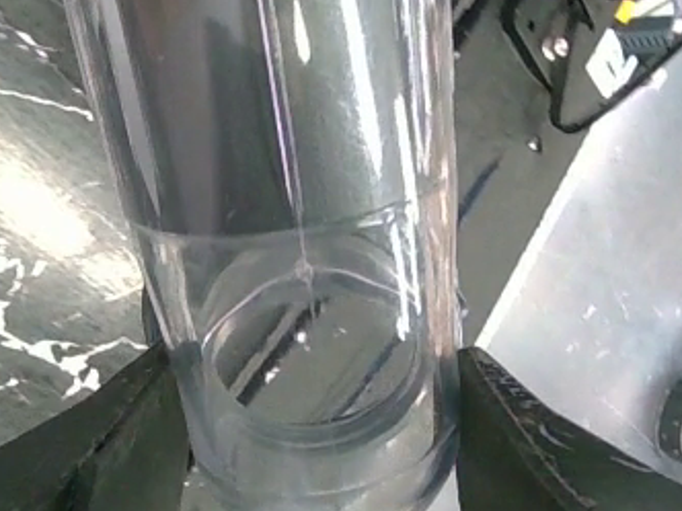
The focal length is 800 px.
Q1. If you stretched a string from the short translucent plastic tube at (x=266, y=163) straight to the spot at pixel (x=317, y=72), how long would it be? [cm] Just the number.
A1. 1.2

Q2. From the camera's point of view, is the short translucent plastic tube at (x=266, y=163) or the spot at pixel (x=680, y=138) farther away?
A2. spot at pixel (x=680, y=138)

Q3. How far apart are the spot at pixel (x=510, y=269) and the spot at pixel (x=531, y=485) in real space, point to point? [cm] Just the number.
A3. 38.1

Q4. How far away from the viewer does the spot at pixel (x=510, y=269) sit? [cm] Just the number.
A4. 45.7

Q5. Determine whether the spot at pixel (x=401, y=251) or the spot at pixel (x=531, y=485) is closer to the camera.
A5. spot at pixel (x=531, y=485)

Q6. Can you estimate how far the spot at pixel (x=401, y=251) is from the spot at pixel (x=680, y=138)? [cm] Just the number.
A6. 52.0

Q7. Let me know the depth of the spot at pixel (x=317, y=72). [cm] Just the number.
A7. 9.1

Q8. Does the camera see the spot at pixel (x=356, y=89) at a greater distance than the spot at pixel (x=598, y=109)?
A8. no

